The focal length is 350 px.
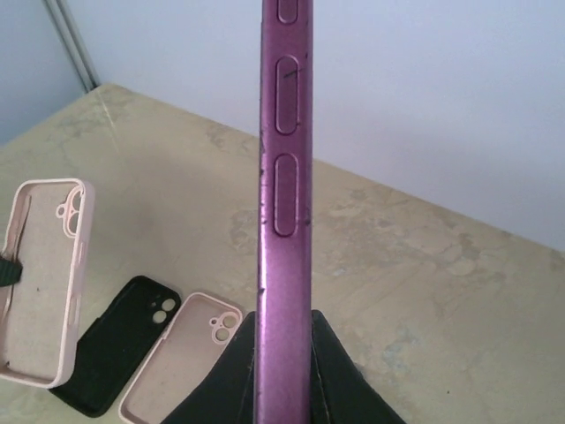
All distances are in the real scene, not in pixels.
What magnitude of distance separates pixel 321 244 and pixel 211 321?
0.184 m

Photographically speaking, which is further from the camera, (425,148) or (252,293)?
(425,148)

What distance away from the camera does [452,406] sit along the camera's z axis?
36.7cm

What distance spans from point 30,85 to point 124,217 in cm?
37.7

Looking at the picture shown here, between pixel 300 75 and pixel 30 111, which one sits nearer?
pixel 300 75

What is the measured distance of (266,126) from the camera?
6.6 centimetres

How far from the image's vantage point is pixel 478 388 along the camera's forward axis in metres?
0.379

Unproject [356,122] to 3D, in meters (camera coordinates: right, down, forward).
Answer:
(0.110, -0.131, 0.517)

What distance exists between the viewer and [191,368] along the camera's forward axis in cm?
38.0

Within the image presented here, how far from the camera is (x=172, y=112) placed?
68.0 cm

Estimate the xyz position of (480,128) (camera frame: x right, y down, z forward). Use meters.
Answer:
(0.251, -0.104, 0.435)

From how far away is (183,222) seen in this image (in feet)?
1.682

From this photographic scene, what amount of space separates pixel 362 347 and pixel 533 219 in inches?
12.29

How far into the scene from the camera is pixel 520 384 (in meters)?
0.383

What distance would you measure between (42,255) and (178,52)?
0.446 meters

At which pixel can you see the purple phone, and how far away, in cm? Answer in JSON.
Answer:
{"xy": [285, 177], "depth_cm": 6.4}

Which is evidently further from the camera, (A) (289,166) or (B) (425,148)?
(B) (425,148)

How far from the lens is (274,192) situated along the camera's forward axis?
0.063 m
